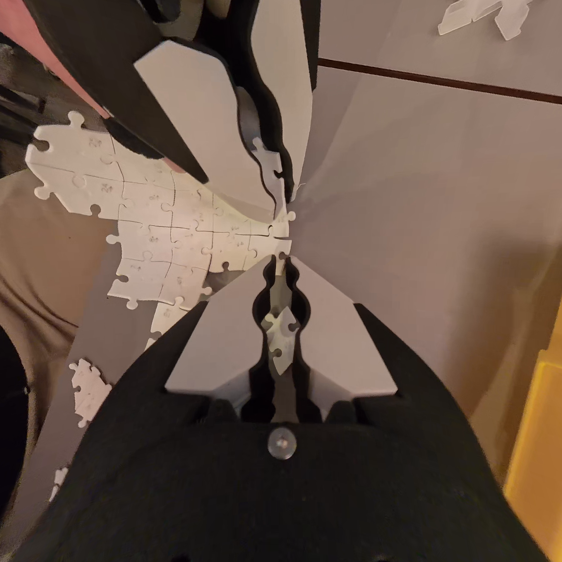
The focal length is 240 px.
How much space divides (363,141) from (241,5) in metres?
0.09

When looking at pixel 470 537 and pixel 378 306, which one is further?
pixel 378 306

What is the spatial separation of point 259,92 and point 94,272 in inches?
11.77

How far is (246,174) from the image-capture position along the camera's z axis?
0.11m

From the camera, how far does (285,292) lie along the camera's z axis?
0.15m

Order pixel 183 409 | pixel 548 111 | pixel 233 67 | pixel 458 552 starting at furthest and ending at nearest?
pixel 548 111 → pixel 233 67 → pixel 183 409 → pixel 458 552

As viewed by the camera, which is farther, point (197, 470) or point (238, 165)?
point (238, 165)

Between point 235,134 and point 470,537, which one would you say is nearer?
point 470,537

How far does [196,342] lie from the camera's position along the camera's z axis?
77 mm

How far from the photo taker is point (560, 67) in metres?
0.12

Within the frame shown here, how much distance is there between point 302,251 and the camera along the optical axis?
15.3 cm

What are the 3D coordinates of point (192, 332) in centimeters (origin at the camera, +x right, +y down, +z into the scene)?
(-3.1, 1.8, 8.1)

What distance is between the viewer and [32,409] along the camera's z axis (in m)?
0.27

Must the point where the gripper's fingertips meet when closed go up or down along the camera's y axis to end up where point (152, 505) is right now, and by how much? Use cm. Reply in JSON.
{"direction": "down", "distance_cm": 5.4}

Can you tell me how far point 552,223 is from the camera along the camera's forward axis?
0.378 ft

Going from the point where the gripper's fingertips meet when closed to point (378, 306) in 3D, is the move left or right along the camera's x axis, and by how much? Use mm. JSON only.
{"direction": "right", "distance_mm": 56}

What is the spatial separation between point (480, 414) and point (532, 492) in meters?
0.04

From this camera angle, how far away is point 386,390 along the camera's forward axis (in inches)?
2.53

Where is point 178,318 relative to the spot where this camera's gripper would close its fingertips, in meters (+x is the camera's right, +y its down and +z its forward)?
(-0.070, 0.040, 0.007)

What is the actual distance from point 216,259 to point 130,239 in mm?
54

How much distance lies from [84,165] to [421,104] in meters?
0.19

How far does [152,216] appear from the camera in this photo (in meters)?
0.15

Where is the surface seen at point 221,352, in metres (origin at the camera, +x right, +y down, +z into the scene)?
(-0.019, 0.022, 0.074)

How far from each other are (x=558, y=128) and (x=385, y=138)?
0.08 meters

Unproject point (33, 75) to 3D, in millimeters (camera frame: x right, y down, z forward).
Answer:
(-1419, -1179, 1353)

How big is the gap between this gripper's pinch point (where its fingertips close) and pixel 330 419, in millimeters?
107

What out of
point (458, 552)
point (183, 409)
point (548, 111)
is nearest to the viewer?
point (458, 552)
